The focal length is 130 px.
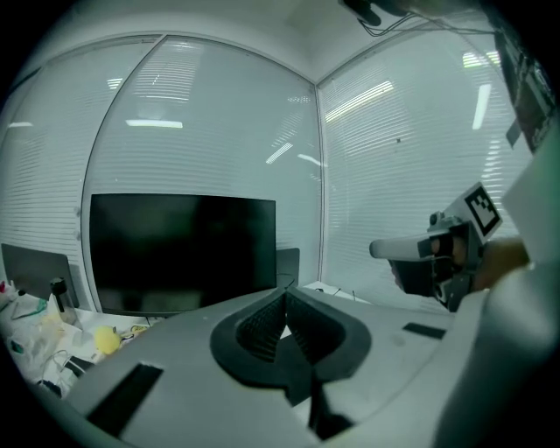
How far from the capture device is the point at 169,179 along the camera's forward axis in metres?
0.413

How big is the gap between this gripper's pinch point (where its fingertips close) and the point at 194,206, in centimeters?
35.2

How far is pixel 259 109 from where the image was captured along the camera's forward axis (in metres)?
0.603

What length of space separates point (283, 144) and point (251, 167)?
25.5 centimetres

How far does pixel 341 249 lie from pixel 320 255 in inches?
6.18

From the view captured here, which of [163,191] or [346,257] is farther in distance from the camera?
[346,257]

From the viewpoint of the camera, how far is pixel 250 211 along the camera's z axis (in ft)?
1.367

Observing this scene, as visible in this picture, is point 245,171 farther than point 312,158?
No

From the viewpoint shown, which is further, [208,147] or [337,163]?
[337,163]

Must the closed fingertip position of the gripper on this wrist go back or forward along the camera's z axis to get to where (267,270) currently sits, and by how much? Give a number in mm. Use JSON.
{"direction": "forward", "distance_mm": 330}

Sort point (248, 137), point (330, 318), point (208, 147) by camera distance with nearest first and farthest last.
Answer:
point (330, 318), point (208, 147), point (248, 137)

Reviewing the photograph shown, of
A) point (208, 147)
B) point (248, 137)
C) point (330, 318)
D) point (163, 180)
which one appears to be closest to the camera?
point (330, 318)

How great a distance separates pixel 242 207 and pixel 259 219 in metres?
0.066

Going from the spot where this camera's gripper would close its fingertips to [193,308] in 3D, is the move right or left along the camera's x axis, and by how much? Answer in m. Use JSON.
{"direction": "left", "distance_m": 0.269}

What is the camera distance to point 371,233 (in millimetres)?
600

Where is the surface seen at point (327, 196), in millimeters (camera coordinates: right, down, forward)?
(308, -182, 844)

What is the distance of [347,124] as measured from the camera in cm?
67.3

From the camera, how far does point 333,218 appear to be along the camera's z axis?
80.3 cm

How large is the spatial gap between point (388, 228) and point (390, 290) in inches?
11.91

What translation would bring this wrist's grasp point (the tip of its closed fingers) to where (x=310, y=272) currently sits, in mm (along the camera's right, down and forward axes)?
(179, 264, 707)

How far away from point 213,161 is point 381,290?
3.273 ft

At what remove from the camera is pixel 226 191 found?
541 mm

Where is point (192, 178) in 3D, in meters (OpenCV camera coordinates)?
(-0.361, -0.185, 0.461)

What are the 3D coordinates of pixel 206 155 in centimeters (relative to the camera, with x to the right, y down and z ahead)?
(-32.2, -29.3, 48.4)

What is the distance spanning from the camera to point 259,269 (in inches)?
16.73

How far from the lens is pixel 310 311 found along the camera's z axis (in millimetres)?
77

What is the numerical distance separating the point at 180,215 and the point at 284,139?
67.5cm
